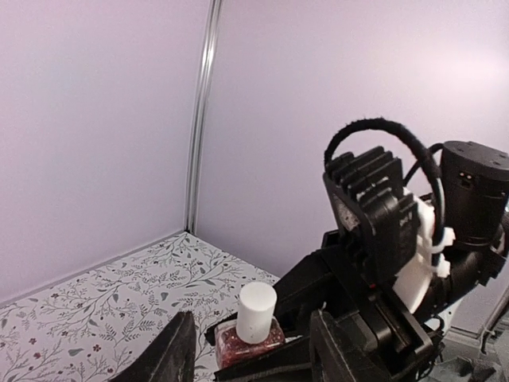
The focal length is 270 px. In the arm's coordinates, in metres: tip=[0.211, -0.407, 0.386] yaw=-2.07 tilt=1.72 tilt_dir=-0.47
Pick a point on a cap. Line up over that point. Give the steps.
Cap: at (257, 312)
Where the gripper would land: below the picture
Error right in the picture ≈ 0.002 m
Error up in the picture ≈ 0.009 m
Picture right, in the arm's axes = (cos(yaw), sin(yaw)) = (cos(-2.07), sin(-2.07)) = (-0.479, -0.878)
Picture up, in the arm's axes = (-sin(yaw), cos(yaw)) = (0.878, -0.479)
Move = error right · picture right + error up · picture up = 0.002 · (-0.479, -0.878) + 0.009 · (0.878, -0.479) = (0.007, -0.006) m
New position = tip + move = (0.211, -0.407) + (0.007, -0.006) = (0.218, -0.413) m
Distance to move = √(0.007² + (-0.006)²) = 0.009 m
Lined up before the move (within 0.02 m)? 0.009 < 0.02, so yes
